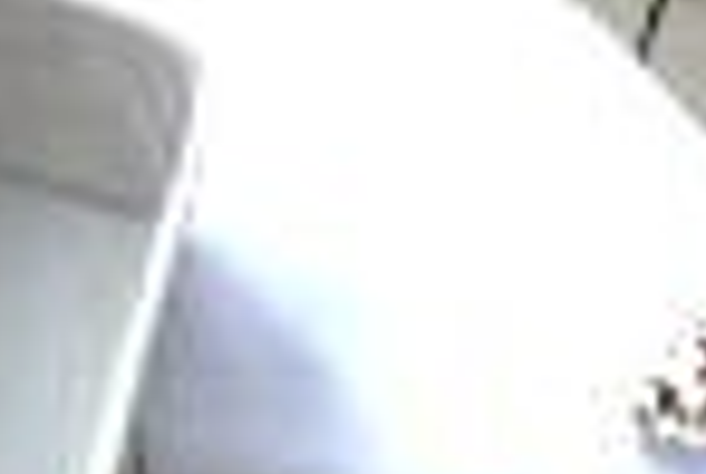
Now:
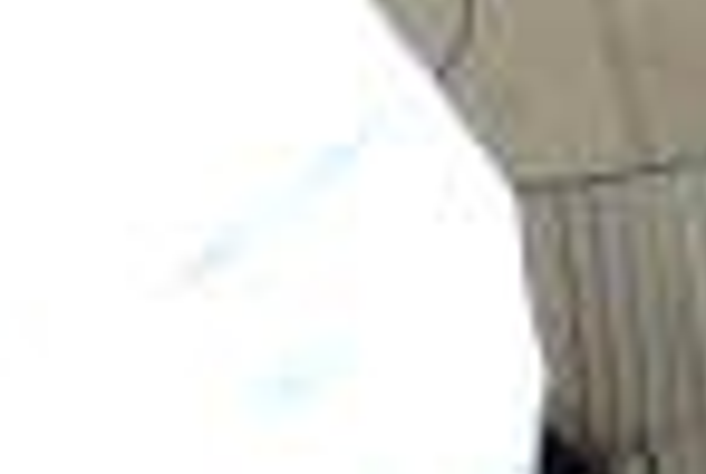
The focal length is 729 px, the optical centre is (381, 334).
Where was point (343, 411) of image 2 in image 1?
out of view
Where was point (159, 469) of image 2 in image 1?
out of view
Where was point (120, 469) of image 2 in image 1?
out of view
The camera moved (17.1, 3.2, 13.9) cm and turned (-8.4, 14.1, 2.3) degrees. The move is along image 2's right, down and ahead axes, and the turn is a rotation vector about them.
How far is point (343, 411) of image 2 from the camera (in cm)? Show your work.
Match in image 1: out of view, so can't triangulate
Estimated depth ≈ 41.0 cm
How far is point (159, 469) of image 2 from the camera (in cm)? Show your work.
Match in image 1: out of view, so can't triangulate
Estimated depth ≈ 35.1 cm
